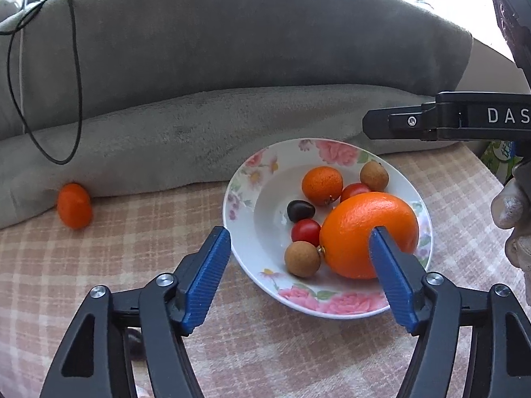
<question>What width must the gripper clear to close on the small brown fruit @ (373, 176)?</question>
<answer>2.9 cm</answer>
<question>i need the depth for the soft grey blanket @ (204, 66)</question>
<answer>21.0 cm</answer>
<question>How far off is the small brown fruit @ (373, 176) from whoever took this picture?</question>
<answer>22.5 cm</answer>
